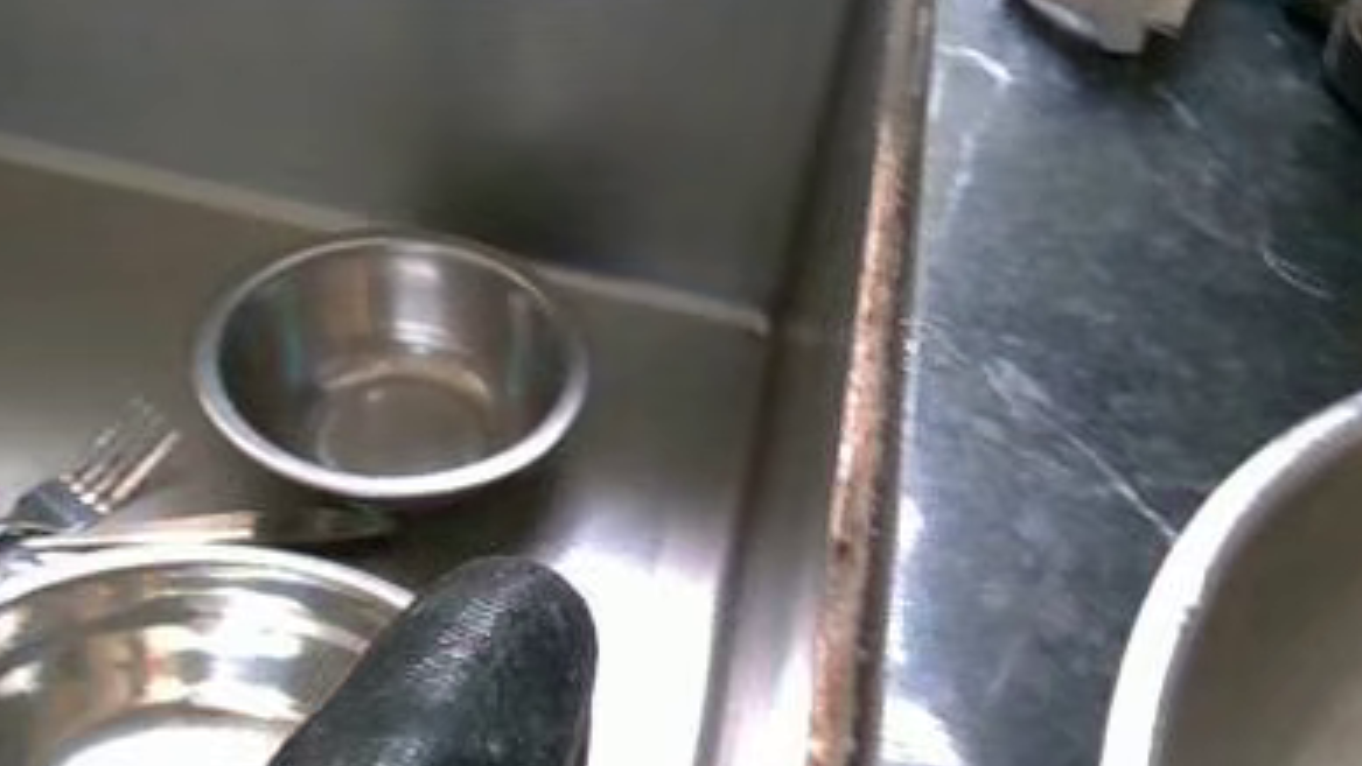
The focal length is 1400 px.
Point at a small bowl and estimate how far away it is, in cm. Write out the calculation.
Pixel: (386, 369)
Edge pixels: (194, 369), (586, 369)
Apparent span = 586 − 194 = 392 px
Real span ≈ 11.9 cm
Distance = focal length × real span ÷ apparent span = 1400 × 11.9 ÷ 392 = 42.5 cm
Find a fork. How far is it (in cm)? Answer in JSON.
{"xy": [131, 449], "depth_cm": 43.4}
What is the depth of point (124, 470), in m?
0.429
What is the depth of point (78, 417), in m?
0.439
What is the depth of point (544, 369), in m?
0.450
